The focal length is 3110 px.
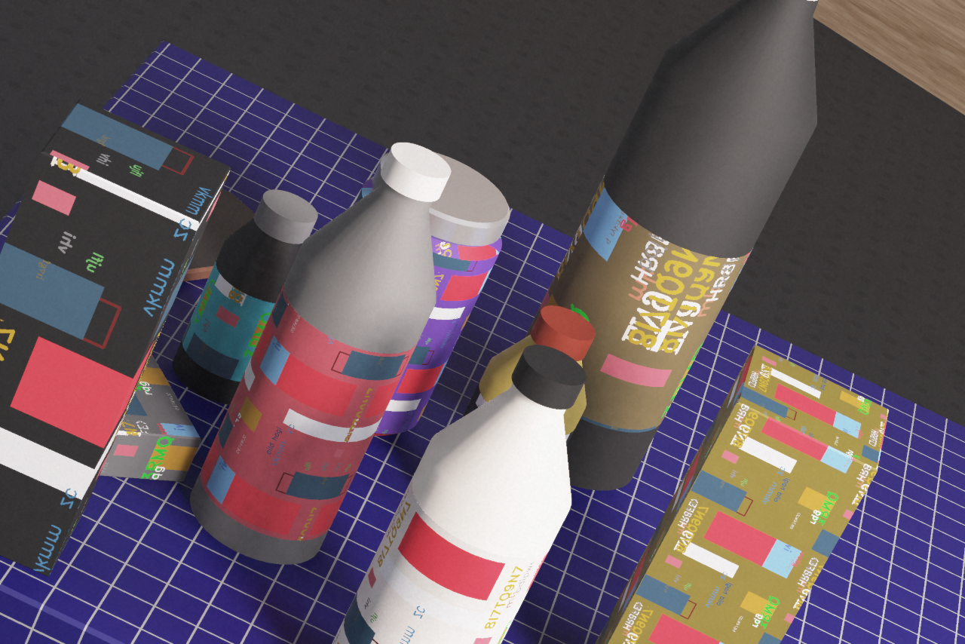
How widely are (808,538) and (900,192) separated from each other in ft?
8.479

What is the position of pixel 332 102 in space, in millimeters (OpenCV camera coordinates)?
(-169, -247, 3497)

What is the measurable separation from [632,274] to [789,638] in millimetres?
210

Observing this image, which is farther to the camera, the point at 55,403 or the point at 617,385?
the point at 617,385

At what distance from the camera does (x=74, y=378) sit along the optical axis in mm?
1373

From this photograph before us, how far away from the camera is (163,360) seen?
5.331 feet

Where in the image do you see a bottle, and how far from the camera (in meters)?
(474, 517), 1.350 meters

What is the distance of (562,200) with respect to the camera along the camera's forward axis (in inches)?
138.91

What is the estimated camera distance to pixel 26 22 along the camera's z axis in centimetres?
334.9

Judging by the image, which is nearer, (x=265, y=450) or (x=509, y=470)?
(x=509, y=470)

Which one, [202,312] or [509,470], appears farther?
[202,312]

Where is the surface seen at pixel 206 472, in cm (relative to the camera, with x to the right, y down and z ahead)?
(-13.3, 7.3, 150.7)

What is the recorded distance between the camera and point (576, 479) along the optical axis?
1689 millimetres

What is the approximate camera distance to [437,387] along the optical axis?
1722 mm

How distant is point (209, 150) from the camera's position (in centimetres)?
185.5

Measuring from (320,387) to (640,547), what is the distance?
0.911 ft

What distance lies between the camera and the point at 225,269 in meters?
1.585
